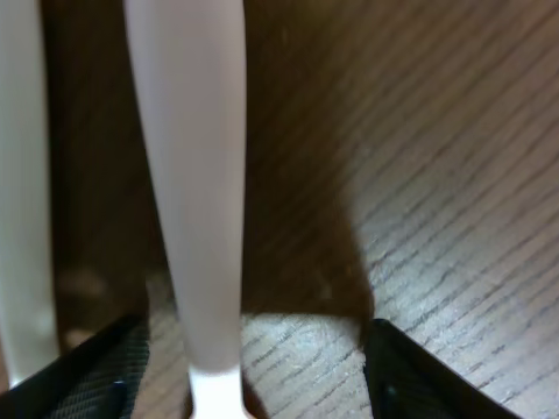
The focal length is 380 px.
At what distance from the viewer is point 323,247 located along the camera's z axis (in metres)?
0.091

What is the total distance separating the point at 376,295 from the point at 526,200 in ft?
0.132

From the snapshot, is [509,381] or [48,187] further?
[509,381]

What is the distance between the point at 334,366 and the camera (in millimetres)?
102

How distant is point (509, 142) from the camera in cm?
8.5

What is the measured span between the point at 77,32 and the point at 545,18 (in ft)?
0.305

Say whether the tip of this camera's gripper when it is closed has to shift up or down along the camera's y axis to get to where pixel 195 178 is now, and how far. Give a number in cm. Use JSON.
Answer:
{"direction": "up", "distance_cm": 4.1}

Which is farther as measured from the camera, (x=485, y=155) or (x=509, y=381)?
(x=509, y=381)

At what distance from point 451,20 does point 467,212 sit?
4.1 cm

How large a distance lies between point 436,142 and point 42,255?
0.295ft

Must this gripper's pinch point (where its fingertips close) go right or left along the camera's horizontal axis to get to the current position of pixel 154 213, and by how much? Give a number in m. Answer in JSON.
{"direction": "left", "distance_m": 0.022}

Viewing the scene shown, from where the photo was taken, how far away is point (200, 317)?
3.35 inches

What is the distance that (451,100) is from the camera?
0.267 feet

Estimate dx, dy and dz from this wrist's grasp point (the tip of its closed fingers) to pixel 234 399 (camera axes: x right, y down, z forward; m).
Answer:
(-0.005, 0.015, 0.003)

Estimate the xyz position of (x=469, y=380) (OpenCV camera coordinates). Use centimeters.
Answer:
(5.1, 4.6, 10.6)

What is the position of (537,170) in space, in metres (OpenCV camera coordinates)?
(0.057, -0.009, 0.087)

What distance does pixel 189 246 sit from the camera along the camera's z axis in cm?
8.0

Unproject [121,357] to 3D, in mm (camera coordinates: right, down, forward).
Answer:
(-34, 32, 79)

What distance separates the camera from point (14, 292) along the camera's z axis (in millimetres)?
79

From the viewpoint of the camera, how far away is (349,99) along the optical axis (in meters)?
0.080

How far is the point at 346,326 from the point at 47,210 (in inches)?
3.01

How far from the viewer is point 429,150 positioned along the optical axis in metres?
0.085

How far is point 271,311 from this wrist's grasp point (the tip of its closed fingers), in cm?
1.0

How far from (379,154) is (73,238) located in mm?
73

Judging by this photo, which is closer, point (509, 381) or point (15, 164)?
point (15, 164)
